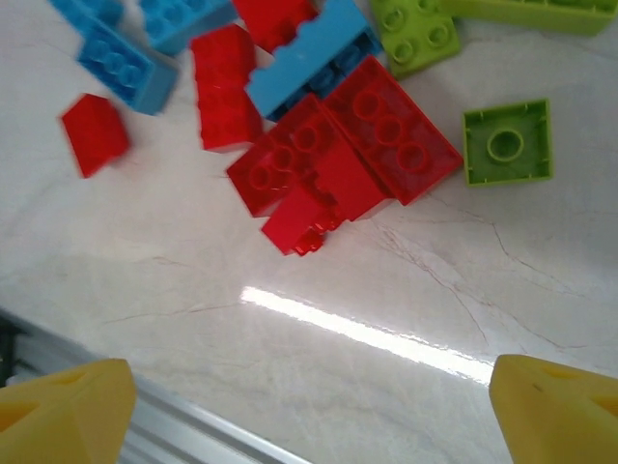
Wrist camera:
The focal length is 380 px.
- Are the gripper fingertips closer than 8cm to the bigger green brick @ (575, 16)? (Y/N)
- N
- Are the gripper fingertips closer than 10cm to the small red studded plastic block @ (93, 125)? (Y/N)
- N
